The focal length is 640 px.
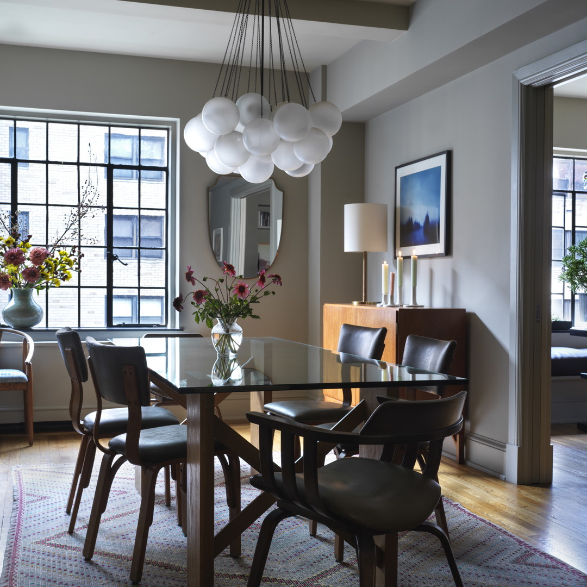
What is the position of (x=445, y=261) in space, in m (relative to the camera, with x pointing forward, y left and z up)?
(4.48, -1.06, 0.22)

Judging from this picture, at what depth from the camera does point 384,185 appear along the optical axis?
532cm

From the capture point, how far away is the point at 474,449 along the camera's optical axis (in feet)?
13.5

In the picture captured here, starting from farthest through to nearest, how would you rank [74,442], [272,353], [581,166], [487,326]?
[581,166]
[74,442]
[487,326]
[272,353]

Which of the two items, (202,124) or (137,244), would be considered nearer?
(202,124)

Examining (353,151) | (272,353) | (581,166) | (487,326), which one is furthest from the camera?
(581,166)

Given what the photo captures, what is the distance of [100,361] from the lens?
2.45 m

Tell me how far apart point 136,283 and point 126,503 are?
2.53 metres

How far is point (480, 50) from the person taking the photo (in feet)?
12.4

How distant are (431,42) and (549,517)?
2841mm

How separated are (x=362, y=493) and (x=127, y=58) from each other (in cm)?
455

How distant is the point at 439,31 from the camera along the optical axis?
155 inches

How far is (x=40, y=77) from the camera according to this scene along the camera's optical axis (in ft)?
16.7

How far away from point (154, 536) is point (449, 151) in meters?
3.08

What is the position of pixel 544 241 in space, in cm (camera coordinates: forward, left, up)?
(373, -146, 30)

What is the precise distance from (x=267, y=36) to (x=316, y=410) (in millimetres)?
3117

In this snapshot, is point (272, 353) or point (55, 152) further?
point (55, 152)

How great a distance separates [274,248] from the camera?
5664 mm

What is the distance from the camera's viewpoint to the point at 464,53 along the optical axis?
382 centimetres

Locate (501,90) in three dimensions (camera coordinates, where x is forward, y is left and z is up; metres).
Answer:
(3.88, -1.26, 1.23)

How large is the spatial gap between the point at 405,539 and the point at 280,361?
3.26 feet

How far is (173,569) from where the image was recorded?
8.31ft

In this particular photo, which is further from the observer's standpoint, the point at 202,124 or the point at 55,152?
the point at 55,152
